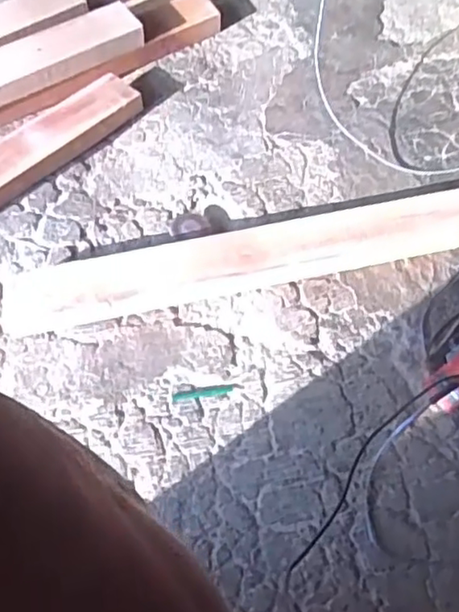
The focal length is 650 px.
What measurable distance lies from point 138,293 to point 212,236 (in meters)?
0.208

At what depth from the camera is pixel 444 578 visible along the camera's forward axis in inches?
44.74

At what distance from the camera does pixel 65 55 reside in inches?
63.65

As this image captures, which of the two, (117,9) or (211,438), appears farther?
(117,9)

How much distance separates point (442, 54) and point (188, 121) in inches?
29.03

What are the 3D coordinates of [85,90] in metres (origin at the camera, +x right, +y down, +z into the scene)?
(-0.364, -0.545, 1.620)

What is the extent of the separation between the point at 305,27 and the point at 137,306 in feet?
3.310

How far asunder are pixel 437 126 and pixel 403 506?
964mm

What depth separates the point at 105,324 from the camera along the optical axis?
134.2cm

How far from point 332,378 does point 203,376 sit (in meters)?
0.261

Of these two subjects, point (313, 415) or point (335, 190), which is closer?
point (313, 415)

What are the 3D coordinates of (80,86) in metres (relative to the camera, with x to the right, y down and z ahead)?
(-0.377, -0.553, 1.613)

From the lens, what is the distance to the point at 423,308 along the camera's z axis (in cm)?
139.3

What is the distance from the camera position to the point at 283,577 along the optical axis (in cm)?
113.3

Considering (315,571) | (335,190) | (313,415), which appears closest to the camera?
(315,571)

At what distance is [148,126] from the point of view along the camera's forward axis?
1.640 m

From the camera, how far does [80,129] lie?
1583mm

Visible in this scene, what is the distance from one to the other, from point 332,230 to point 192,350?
0.406 metres

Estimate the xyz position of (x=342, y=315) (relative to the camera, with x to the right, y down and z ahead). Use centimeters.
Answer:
(23.9, 2.0, 138.3)

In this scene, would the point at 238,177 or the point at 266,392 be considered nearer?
the point at 266,392

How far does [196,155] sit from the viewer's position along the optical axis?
5.246 ft

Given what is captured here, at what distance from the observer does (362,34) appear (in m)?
1.829

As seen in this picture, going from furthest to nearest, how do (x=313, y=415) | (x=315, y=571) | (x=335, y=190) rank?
1. (x=335, y=190)
2. (x=313, y=415)
3. (x=315, y=571)
